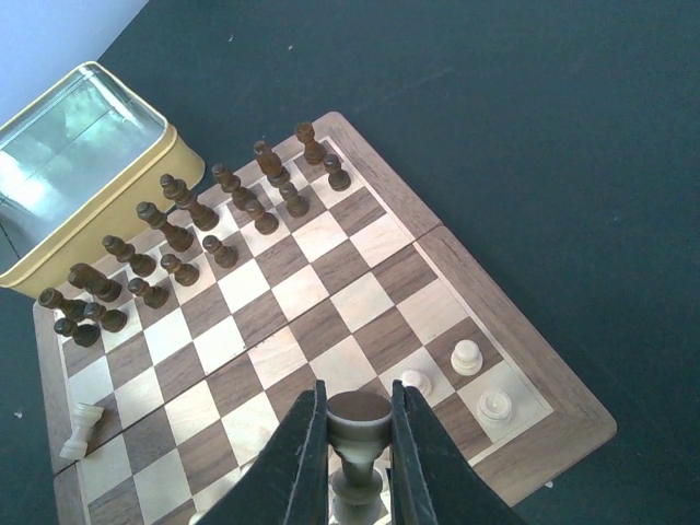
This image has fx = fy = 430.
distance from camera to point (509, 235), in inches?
11 inches
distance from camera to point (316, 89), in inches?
16 inches
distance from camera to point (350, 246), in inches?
11 inches
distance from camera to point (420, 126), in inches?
14 inches
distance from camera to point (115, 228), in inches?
14 inches
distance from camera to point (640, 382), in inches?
9 inches
